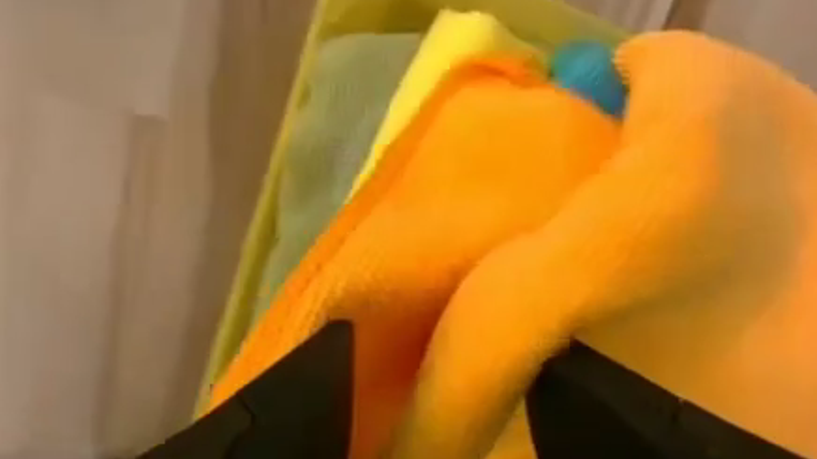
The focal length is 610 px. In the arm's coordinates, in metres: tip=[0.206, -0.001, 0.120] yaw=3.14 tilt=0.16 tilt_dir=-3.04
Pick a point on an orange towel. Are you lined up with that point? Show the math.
Orange towel: pixel (445, 381)
Going straight down, the gripper lands at: (450, 353)
Error right in the picture ≈ -0.006 m
Error up in the picture ≈ 0.007 m (measured parallel to the ground, though from here the point appears below the landing spot)
Picture right, in the arm's axes = (cos(yaw), sin(yaw)) = (cos(3.14), sin(3.14)) = (-1.000, 0.002)
Picture up, in the arm's axes = (-sin(yaw), cos(yaw)) = (-0.002, -1.000)
Move = error right × picture right + error up × picture up = -0.006 × (-1.000, 0.002) + 0.007 × (-0.002, -1.000) = (0.006, -0.007) m
Goal = tip + move = (0.206, -0.001) + (0.006, -0.007) = (0.212, -0.008) m
Distance to move = √(0.006² + (-0.007)²) = 0.009 m
Lined up (within 0.02 m)? 0.009 < 0.02, so yes
